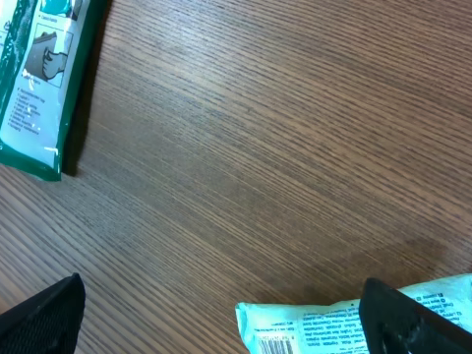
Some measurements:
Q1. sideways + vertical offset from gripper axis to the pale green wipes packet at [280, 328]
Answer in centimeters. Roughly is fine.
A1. right by 3 cm, down by 7 cm

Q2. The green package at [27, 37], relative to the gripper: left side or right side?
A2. left

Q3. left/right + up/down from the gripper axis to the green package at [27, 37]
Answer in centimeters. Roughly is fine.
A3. left by 15 cm, up by 7 cm

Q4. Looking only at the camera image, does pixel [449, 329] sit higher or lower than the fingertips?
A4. lower

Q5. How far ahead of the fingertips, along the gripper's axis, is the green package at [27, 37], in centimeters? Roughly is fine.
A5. 20 cm

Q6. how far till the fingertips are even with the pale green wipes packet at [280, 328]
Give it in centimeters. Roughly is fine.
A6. 5 cm

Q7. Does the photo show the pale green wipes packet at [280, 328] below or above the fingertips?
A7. below

